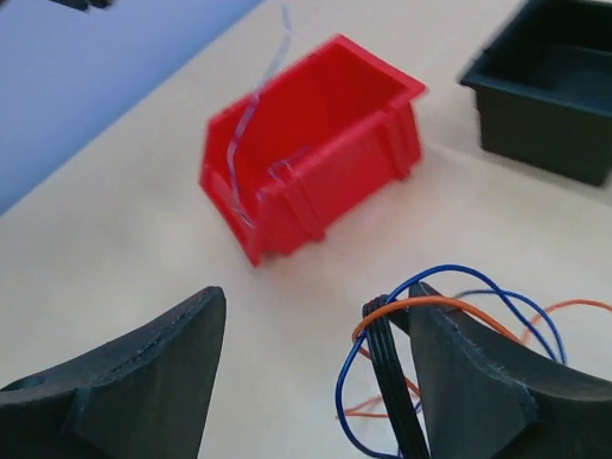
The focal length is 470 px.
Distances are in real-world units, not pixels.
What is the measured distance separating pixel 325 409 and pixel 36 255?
0.366 m

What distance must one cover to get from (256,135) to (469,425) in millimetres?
372

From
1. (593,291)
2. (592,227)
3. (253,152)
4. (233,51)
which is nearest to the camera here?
(593,291)

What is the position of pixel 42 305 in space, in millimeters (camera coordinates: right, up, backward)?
(-250, -72, -455)

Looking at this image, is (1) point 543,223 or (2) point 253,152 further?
(2) point 253,152

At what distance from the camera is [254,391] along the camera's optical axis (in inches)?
12.94

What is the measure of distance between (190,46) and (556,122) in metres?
0.534

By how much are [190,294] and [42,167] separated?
0.366 m

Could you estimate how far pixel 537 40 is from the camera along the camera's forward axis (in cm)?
37.2

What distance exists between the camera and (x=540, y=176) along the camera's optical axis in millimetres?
352

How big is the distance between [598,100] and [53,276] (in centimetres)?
52.3

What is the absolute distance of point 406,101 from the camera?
33.5cm

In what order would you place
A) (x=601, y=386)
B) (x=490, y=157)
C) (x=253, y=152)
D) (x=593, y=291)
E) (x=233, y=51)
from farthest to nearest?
(x=233, y=51) → (x=253, y=152) → (x=490, y=157) → (x=593, y=291) → (x=601, y=386)

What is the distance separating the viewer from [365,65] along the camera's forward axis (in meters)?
0.396

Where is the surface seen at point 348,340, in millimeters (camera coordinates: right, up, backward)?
(30, -78, -327)

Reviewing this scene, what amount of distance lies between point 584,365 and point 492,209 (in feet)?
0.424

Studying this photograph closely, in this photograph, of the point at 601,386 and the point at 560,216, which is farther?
the point at 560,216

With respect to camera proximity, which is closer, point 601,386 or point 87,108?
point 601,386

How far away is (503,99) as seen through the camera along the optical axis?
32.4 cm

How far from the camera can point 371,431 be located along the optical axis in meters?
0.286

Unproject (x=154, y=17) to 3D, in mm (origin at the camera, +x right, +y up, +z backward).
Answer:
(-200, 281, -632)

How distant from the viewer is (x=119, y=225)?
48.6 cm

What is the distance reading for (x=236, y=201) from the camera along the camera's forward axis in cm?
38.0
